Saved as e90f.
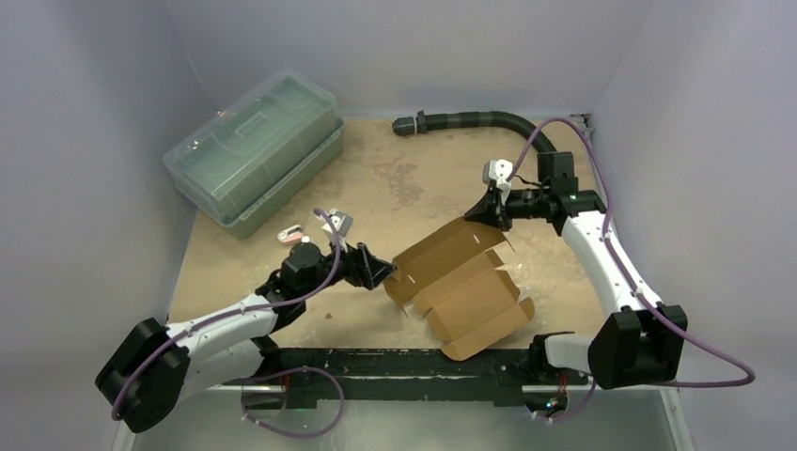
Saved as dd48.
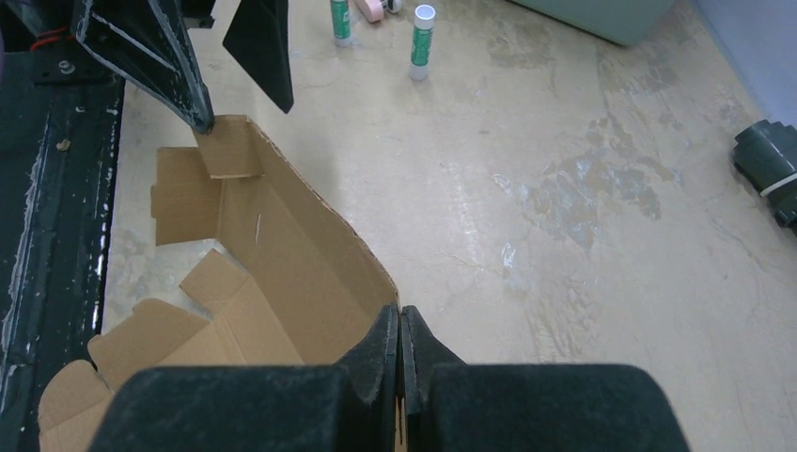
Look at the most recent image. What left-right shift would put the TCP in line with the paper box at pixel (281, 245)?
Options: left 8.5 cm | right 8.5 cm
left 8.5 cm
